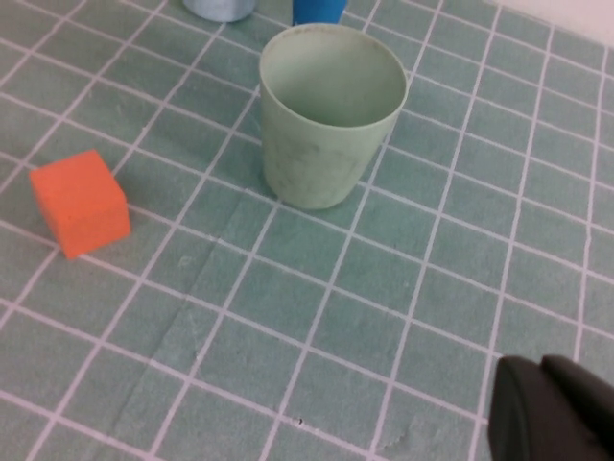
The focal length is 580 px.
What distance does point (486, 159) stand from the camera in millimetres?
423

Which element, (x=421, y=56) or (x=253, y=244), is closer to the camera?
(x=253, y=244)

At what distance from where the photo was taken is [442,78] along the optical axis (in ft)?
1.523

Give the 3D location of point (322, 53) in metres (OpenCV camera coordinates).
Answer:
(0.014, -0.108, 0.341)

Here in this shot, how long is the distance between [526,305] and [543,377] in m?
0.276

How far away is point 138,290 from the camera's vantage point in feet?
1.046

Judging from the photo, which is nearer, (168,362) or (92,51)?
(168,362)

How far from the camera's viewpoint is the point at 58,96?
38.2cm

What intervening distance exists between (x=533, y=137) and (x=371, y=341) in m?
0.226

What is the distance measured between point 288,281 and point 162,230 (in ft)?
0.263

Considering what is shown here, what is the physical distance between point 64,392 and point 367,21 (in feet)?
1.205

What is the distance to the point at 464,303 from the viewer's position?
0.352 m

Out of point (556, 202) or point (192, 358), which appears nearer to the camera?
point (192, 358)

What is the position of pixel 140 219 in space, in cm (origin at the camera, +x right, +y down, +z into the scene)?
(-9.4, -1.1, 34.3)

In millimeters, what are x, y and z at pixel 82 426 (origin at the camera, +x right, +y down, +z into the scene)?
(-103, 89, 277)

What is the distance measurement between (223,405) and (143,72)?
24.1 centimetres

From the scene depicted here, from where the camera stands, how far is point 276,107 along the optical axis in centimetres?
29.2

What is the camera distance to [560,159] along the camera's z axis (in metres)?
0.437

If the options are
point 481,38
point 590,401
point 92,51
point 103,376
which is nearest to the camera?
point 590,401

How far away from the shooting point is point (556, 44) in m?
0.516

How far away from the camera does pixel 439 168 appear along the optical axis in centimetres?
41.0

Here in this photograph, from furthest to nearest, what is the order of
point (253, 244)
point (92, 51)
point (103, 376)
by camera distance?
point (92, 51) > point (253, 244) > point (103, 376)

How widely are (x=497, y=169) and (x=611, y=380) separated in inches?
6.26
